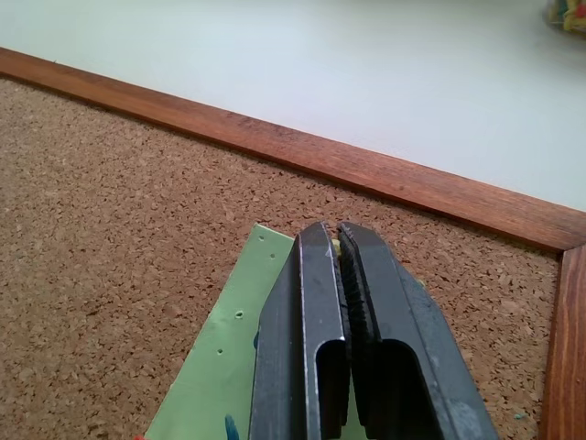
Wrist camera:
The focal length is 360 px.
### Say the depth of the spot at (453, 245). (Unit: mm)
Roughly 112 millimetres.

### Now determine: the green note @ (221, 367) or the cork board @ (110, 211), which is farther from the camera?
Looks like the cork board.

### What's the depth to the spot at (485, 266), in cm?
The camera is 11 centimetres from the spot at (485, 266).

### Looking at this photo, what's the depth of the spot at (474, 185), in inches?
Roughly 5 inches from the viewpoint.

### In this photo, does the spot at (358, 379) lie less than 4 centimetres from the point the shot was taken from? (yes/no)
no

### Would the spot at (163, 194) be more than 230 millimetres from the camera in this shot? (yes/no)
no

